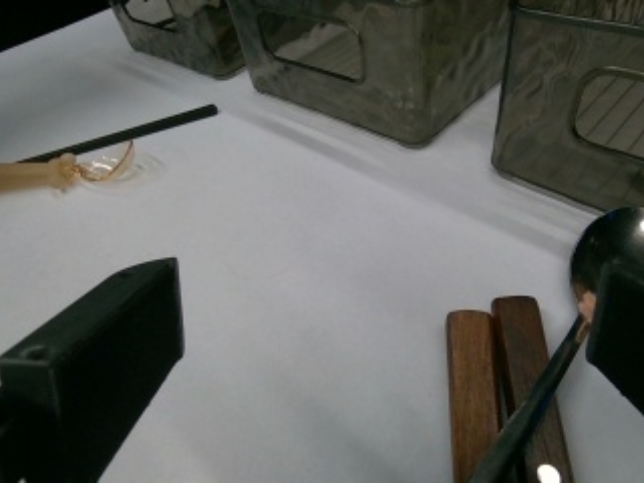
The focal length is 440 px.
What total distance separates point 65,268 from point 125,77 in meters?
0.219

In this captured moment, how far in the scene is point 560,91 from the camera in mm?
164

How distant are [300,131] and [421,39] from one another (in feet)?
0.318

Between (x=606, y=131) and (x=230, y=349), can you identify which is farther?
(x=606, y=131)

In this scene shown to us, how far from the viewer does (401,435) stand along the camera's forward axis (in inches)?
5.44

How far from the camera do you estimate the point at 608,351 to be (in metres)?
0.085

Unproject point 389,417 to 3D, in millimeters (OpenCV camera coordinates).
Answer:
(22, 58, 143)

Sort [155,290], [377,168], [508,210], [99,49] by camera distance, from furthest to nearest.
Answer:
[99,49]
[377,168]
[508,210]
[155,290]

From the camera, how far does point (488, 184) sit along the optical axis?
20.9cm

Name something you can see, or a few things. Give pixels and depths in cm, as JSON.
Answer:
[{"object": "spoon", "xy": [630, 246], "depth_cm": 15.5}]

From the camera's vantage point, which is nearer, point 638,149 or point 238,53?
point 638,149

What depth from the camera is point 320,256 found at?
0.197m

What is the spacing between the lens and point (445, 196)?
20.8cm

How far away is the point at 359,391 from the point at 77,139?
10.96 inches

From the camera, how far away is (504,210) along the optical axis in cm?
19.6

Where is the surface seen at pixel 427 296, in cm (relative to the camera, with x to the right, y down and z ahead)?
(4.2, 2.2, 17.2)

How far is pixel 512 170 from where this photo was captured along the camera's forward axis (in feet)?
0.667
